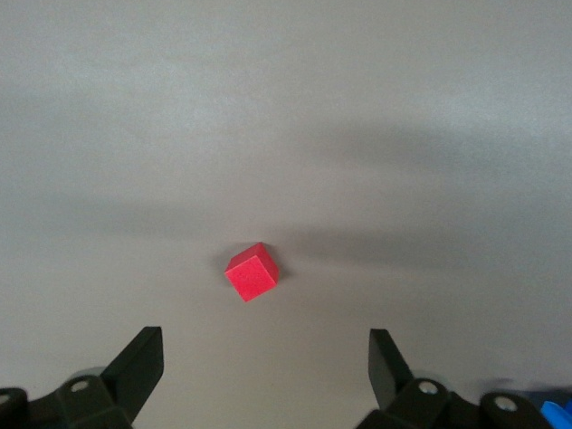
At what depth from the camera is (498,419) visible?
0.09m

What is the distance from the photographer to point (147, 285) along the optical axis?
34.8 centimetres

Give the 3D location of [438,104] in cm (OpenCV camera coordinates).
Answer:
(12.8, -9.2, 29.2)

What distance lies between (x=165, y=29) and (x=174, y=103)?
0.06 meters

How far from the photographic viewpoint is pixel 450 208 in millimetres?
312

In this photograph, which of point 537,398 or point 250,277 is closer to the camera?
point 250,277

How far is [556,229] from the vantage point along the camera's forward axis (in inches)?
12.24

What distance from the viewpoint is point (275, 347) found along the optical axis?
1.170ft

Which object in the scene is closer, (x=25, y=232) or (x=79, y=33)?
(x=79, y=33)

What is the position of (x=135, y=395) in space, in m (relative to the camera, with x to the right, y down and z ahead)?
(-0.054, 0.064, 0.123)

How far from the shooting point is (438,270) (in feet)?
1.07

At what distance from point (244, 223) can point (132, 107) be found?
0.463 feet

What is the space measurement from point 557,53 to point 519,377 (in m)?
0.30

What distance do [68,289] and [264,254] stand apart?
20.7cm

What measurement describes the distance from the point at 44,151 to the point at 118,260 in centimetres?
11.9

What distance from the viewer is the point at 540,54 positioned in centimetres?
27.8

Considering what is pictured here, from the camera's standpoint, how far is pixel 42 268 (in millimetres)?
349

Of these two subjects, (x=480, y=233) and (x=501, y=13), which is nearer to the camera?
(x=501, y=13)

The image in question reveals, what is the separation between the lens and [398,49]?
0.929 feet

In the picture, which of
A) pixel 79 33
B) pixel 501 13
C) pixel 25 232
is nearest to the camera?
pixel 501 13

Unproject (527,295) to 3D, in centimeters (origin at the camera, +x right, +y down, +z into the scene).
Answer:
(22.9, 7.7, 32.8)

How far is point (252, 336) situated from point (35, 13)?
1.127ft

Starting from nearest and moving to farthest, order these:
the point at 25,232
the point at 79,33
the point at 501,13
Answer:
the point at 501,13 → the point at 79,33 → the point at 25,232
